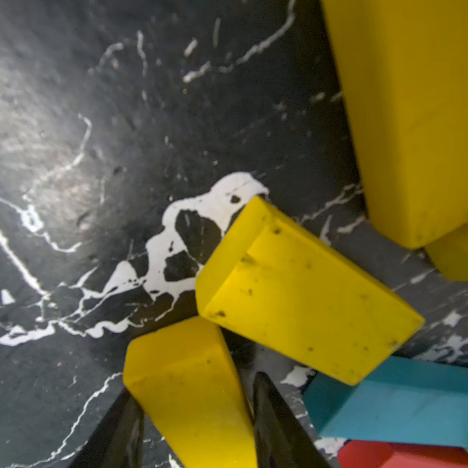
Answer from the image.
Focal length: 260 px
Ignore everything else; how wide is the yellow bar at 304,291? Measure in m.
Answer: Edge to edge, the yellow bar at 304,291 spans 0.030 metres.
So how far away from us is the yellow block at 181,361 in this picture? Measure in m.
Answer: The range from the camera to the yellow block at 181,361 is 0.072 metres.
